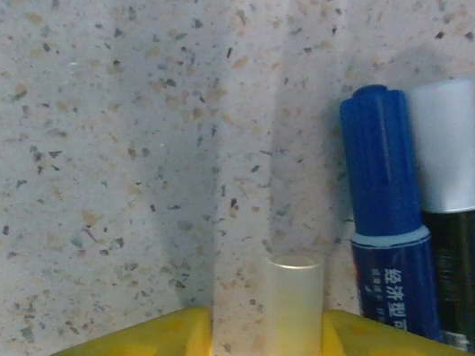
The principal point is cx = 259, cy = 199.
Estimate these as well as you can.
Q: Estimate the camera-relative 3D coordinates of the black barrel. Units: cm. Axes: x right, y down, z forward.
A: (5.0, 1.8, 8.5)
